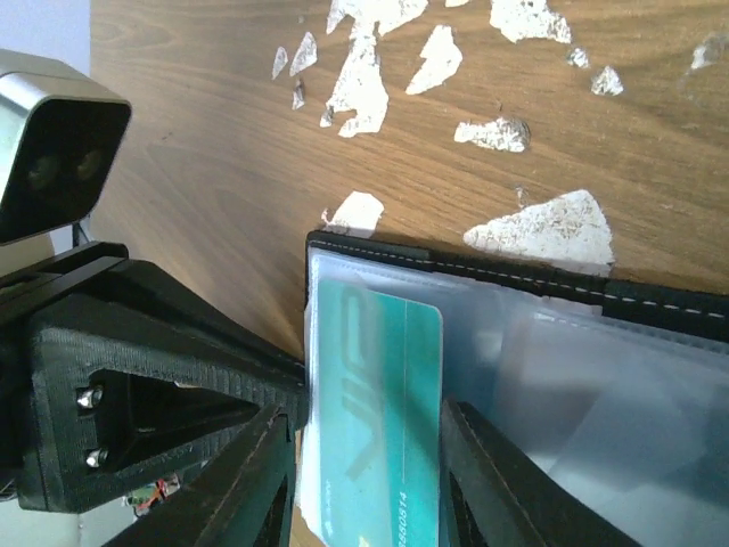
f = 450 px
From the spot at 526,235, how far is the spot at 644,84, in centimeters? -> 3.4 cm or so.
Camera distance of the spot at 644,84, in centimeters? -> Depth: 7.7 cm.
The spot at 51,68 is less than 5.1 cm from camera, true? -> Nope.
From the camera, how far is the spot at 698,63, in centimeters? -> About 7.1 cm from the camera.
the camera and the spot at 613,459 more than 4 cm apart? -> Yep.
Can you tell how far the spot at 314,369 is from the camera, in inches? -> Looks like 5.5 in.
